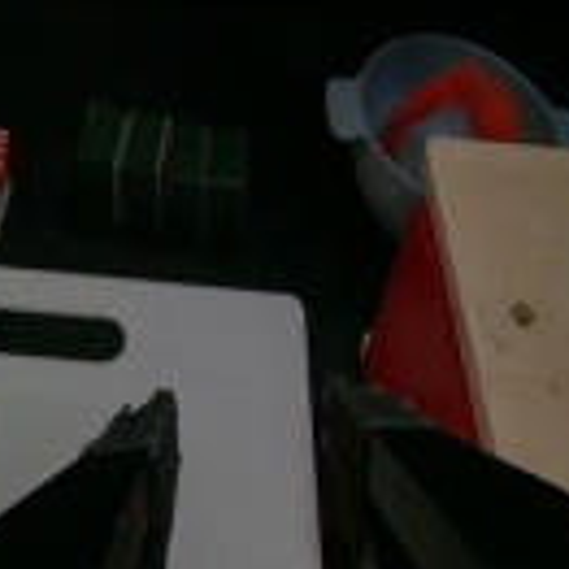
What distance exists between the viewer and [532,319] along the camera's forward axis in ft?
0.815

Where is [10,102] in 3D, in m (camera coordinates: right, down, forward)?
(-0.173, -0.087, 0.418)

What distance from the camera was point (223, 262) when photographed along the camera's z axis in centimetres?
37.3

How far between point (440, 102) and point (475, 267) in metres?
0.184

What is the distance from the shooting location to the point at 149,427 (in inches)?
4.63

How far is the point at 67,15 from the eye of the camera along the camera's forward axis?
47.6cm

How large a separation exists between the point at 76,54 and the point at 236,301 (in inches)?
7.89

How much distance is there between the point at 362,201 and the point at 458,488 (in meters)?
0.328

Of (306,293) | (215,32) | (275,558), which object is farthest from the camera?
(215,32)

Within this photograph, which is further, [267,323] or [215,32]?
[215,32]

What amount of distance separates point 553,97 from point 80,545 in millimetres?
498

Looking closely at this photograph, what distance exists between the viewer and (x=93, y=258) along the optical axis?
0.357 meters

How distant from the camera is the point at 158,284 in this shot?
348 mm

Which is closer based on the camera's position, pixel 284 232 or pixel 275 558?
pixel 275 558

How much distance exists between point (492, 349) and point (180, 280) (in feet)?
0.581

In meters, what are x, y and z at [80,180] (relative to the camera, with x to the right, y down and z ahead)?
(-0.110, -0.042, 0.361)

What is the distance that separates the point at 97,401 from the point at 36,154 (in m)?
0.149

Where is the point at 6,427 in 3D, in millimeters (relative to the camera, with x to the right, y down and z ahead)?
(-123, 48, 289)

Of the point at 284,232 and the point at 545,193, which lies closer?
the point at 545,193

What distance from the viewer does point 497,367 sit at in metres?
0.231

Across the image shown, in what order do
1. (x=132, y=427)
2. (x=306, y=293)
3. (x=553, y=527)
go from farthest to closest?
(x=306, y=293) > (x=132, y=427) > (x=553, y=527)

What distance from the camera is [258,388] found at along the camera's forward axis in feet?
1.057

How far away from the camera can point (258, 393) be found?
12.63 inches
